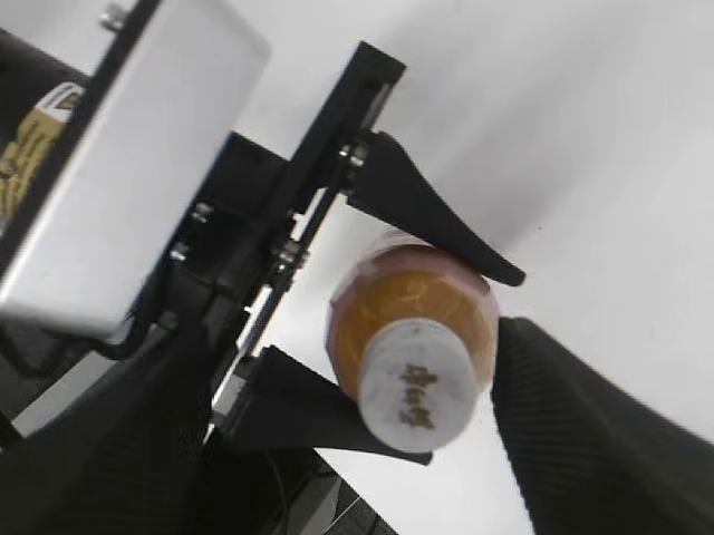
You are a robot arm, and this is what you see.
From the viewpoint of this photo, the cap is 13.4 centimetres away.
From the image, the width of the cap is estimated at 2.9 centimetres.
